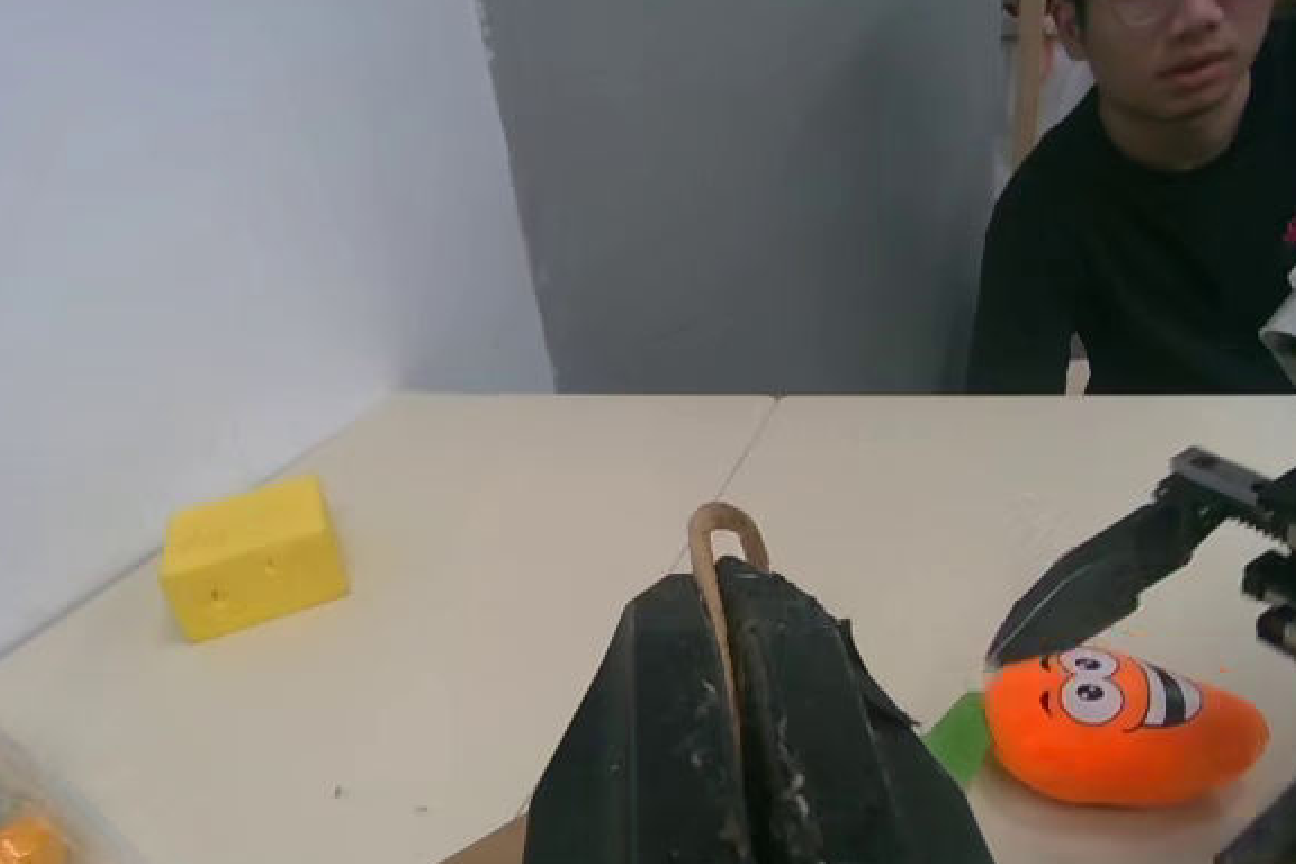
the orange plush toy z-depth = 0.309m
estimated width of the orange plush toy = 0.055m
